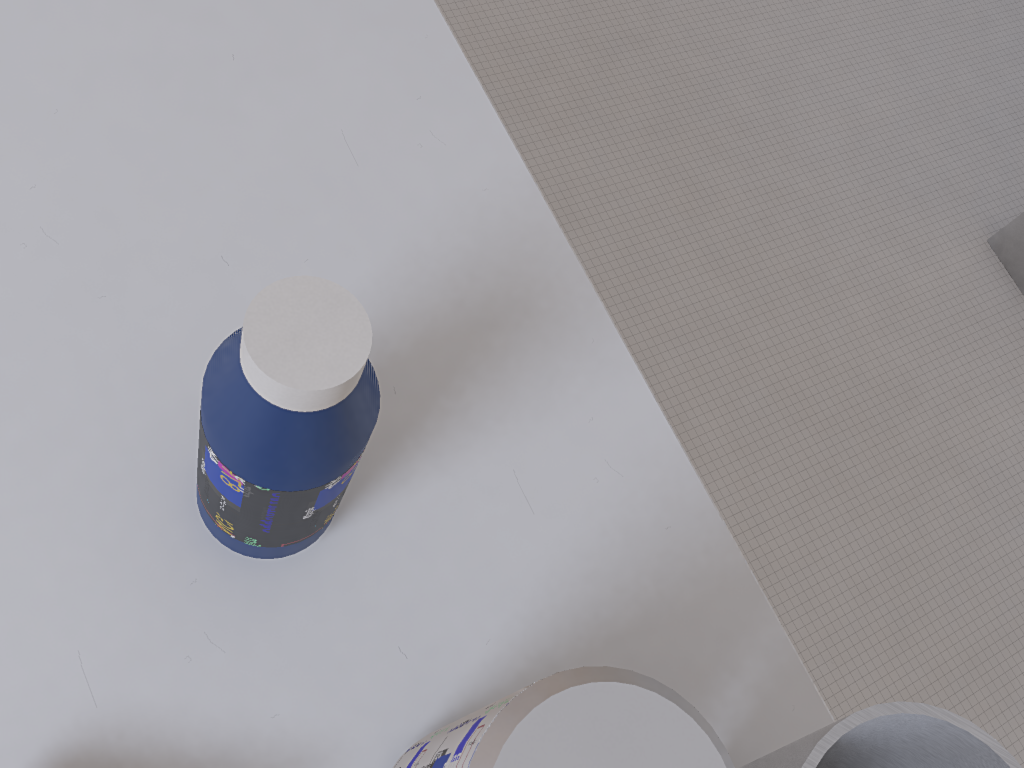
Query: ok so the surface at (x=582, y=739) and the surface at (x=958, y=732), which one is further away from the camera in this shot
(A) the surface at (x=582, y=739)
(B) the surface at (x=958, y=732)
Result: (B) the surface at (x=958, y=732)
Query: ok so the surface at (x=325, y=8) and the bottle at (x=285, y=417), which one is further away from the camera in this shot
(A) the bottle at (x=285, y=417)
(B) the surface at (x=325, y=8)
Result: (B) the surface at (x=325, y=8)
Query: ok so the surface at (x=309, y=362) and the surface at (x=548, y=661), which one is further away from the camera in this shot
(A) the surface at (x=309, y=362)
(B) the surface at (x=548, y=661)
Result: (B) the surface at (x=548, y=661)
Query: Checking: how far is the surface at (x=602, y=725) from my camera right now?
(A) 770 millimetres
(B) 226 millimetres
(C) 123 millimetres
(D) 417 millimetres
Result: (B) 226 millimetres
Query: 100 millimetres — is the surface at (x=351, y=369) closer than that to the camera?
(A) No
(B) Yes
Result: (A) No
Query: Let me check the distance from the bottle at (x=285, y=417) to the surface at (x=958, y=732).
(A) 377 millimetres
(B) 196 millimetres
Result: (B) 196 millimetres
